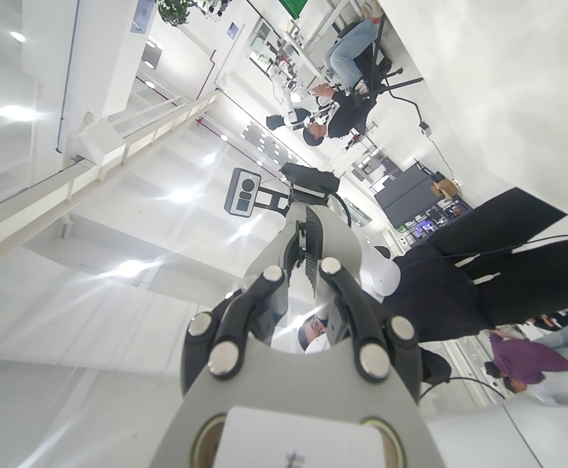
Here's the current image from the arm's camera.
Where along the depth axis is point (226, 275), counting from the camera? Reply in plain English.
In camera coordinates, point (226, 275) has a depth of 5.33 metres.

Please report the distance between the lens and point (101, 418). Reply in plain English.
Point (101, 418) is at a depth of 3.06 metres.

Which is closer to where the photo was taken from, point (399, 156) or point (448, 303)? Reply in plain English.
Checking point (399, 156) against point (448, 303), the one with less depth is point (448, 303).

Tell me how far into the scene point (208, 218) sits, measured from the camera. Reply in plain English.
Point (208, 218) lies at roughly 5.69 metres from the camera.

